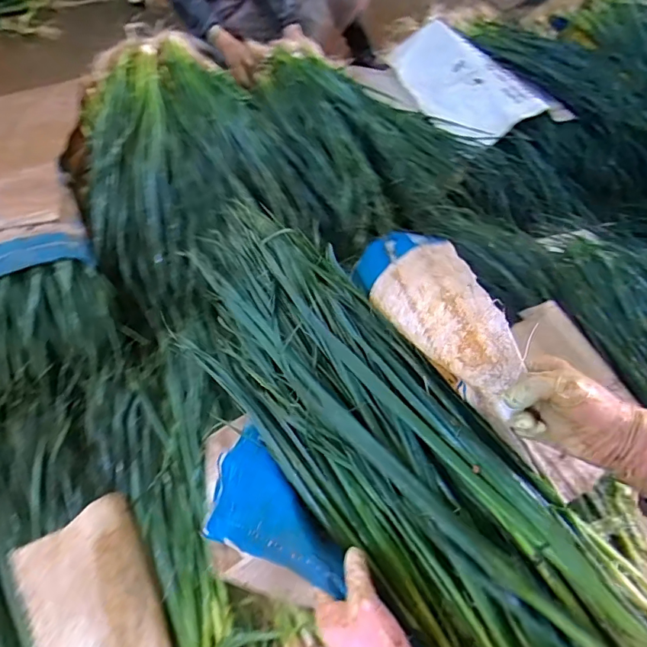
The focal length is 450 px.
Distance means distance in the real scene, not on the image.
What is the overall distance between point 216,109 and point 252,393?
2.884 ft

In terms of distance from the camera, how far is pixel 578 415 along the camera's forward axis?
36.6 cm

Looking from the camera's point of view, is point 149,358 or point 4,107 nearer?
point 149,358

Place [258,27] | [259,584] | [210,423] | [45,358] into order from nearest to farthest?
1. [259,584]
2. [210,423]
3. [45,358]
4. [258,27]

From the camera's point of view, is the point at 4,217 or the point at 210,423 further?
the point at 4,217

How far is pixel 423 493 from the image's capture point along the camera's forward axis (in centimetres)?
43.0

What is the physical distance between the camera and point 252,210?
1.127 metres

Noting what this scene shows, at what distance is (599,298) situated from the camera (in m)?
0.954

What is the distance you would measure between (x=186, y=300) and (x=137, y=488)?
1.543 feet

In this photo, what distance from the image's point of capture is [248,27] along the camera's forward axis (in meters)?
1.574

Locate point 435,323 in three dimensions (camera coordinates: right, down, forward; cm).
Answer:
(12.2, 0.0, 49.2)

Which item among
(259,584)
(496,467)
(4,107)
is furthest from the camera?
(4,107)

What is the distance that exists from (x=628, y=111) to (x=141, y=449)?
1.765 m

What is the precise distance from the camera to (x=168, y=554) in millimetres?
745

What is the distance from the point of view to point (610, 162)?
1.511 meters

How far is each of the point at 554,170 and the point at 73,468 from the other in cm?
155.3

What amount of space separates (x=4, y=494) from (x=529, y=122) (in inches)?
65.14

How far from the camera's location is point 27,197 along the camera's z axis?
1019 mm

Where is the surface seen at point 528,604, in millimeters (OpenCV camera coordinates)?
(174, 239, 385)

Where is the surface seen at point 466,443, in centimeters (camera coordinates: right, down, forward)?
(14.0, 11.8, 44.3)

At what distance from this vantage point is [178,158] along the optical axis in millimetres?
1154

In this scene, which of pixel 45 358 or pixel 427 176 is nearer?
pixel 45 358

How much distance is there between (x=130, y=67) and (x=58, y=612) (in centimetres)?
128.3
